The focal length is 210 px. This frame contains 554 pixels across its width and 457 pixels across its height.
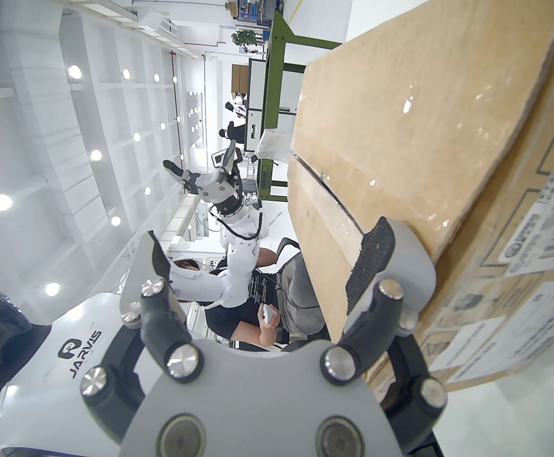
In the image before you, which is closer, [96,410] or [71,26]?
[96,410]

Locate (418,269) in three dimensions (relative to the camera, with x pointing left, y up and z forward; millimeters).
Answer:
(-55, -18, 72)

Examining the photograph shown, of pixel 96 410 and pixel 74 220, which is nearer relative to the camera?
pixel 96 410

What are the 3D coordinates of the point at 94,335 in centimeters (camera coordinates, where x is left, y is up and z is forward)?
(28.0, -18.8, 31.6)

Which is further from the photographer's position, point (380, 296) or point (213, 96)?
point (213, 96)

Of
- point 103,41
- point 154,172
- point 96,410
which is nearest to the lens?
point 96,410

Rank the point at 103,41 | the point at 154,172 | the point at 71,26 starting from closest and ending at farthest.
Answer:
the point at 71,26, the point at 103,41, the point at 154,172

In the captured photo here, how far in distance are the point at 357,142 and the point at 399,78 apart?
43mm

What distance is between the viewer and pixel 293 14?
12.045 feet

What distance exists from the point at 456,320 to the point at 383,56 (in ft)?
0.459

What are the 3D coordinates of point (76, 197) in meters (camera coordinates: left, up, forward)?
(3.831, 0.431, 3.994)

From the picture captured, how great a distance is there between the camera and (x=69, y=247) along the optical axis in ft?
12.549

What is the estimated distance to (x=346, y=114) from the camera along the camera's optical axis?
0.150 metres

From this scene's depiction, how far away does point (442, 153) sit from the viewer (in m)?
0.072

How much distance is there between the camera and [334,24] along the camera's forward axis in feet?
6.492

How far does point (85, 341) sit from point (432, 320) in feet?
1.476

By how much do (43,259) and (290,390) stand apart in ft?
17.527

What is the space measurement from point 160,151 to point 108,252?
127.01 inches

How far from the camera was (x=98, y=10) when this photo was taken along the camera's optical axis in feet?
12.112

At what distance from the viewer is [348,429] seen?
43 millimetres

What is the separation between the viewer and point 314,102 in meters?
0.223

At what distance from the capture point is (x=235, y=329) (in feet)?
2.877

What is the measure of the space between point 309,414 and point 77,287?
544.4 centimetres
